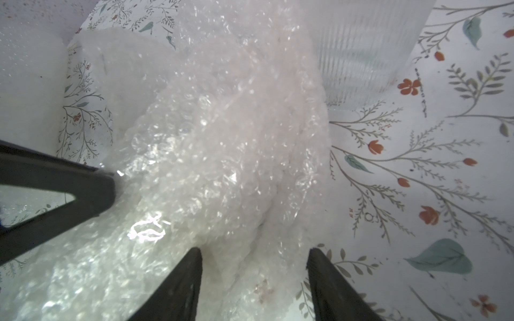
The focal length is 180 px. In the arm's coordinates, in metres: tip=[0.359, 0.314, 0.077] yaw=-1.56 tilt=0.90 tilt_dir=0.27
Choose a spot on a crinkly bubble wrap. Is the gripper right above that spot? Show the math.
Crinkly bubble wrap: at (220, 162)
Spot straight below the gripper: (277, 252)
Offset right in the image ≈ -0.014 m
Offset up in the image ≈ 0.044 m
Image right, in the arm's axes = (cos(yaw), sin(yaw)) = (cos(-1.56), sin(-1.56)) = (0.011, -1.000)
Image up, in the arm's axes = (-sin(yaw), cos(yaw)) = (1.000, 0.011)
Move = offset right · image right + offset up · image up = -0.014 · (0.011, -1.000) + 0.044 · (1.000, 0.011) = (0.044, 0.014) m
Target = tip + move = (0.359, 0.314) + (0.044, 0.014) = (0.403, 0.328) m
Distance to move = √(0.044² + 0.014²) = 0.046 m
Lined up (within 0.02 m)? 0.046 ≥ 0.02, so no
